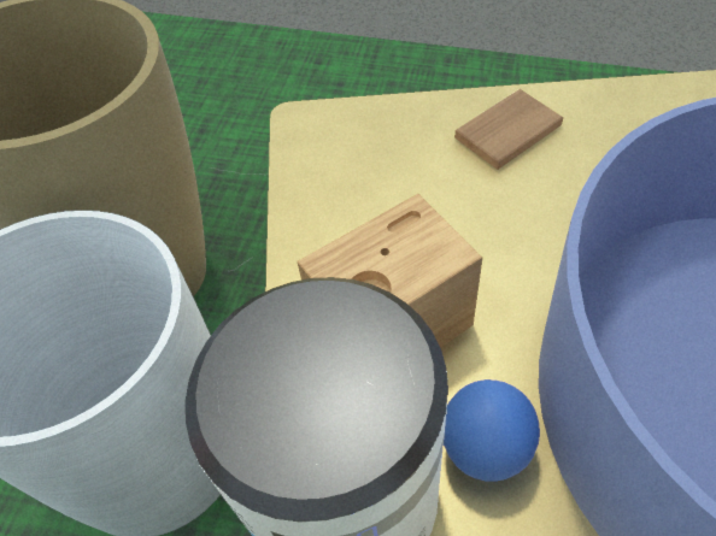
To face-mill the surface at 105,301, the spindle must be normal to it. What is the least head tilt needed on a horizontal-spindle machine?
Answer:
Around 2 deg
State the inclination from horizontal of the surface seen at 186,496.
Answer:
Around 86 deg
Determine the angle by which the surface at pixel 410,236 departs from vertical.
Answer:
Around 90 deg
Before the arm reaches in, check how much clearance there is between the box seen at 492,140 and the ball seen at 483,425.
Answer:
Around 15cm
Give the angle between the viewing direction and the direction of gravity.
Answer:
Around 36 deg
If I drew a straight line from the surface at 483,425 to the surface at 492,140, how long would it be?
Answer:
Around 19cm
